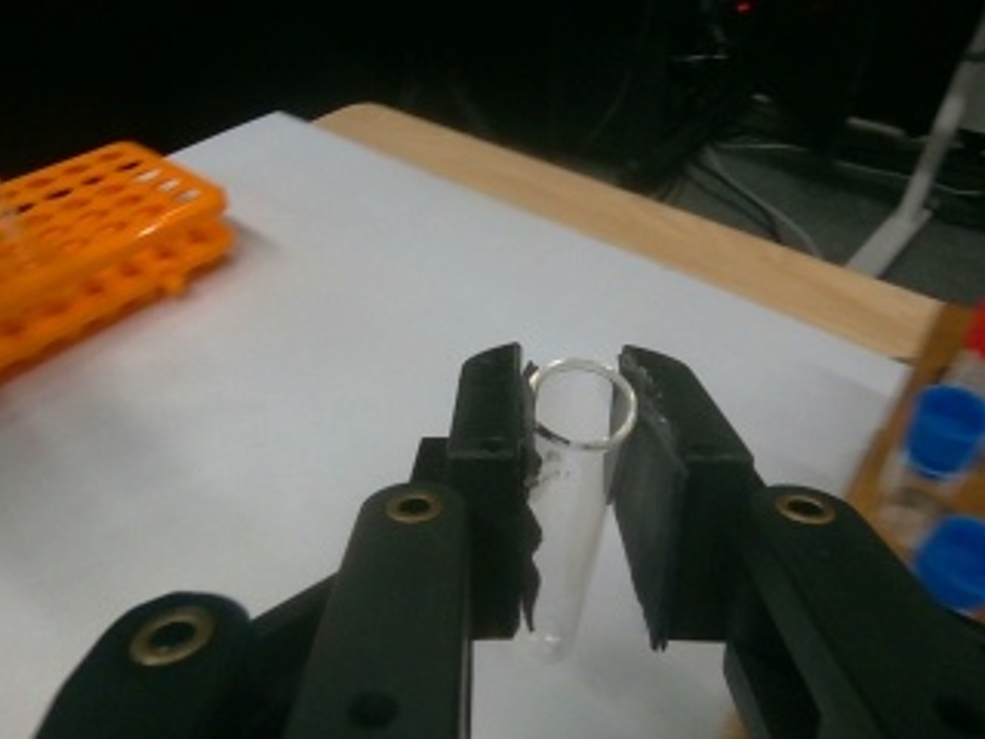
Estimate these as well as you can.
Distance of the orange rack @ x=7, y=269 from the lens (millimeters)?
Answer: 344
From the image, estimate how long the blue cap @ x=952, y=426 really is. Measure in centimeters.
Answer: 2.1
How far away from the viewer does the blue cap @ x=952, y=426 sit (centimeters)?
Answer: 14.9
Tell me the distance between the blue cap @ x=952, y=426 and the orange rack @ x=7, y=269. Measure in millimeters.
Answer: 412
